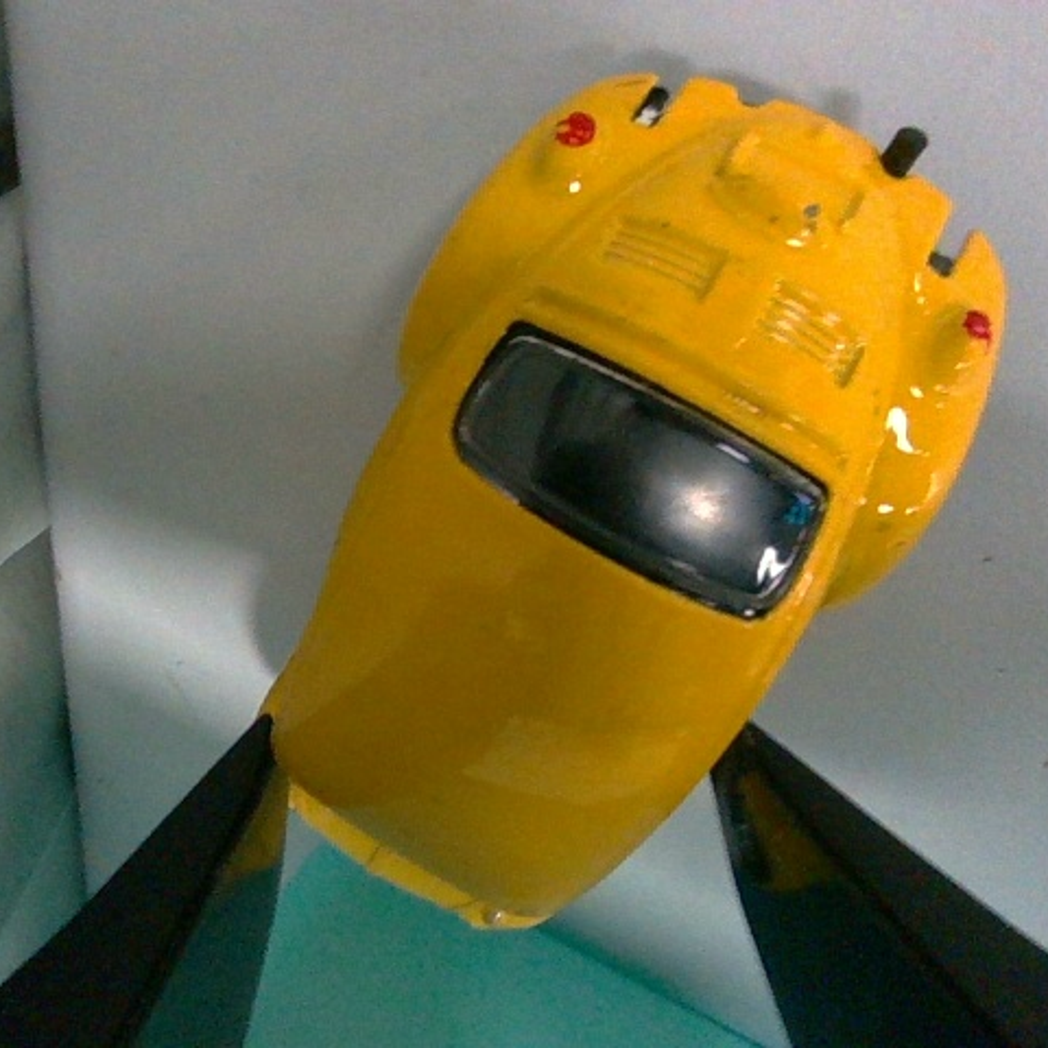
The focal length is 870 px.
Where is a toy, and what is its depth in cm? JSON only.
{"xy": [697, 359], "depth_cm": 6.2}
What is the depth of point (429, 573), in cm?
7.0
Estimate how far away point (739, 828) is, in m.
0.091
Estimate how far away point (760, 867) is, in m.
0.087
